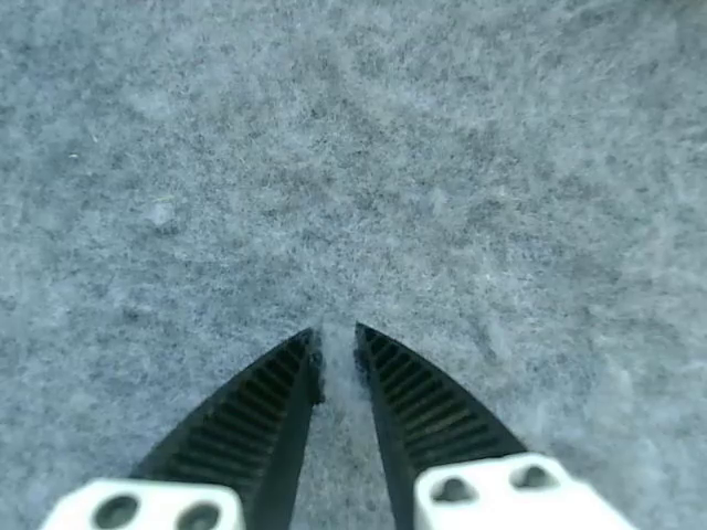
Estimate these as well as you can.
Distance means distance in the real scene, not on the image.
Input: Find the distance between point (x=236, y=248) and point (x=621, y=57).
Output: 112 mm.
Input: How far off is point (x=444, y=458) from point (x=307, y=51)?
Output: 108 mm.
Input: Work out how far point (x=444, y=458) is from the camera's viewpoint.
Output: 83 mm.
